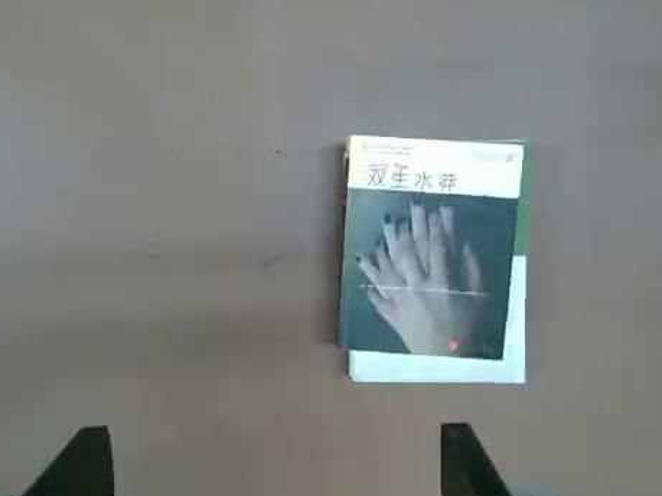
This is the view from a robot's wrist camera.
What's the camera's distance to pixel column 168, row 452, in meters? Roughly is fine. 0.62 meters
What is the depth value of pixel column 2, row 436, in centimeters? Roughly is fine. 61 centimeters
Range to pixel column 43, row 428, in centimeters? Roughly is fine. 61 centimeters
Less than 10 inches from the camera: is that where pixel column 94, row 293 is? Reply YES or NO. NO
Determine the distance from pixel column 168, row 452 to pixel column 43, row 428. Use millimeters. 140 millimeters
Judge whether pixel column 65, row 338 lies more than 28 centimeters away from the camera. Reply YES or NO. YES
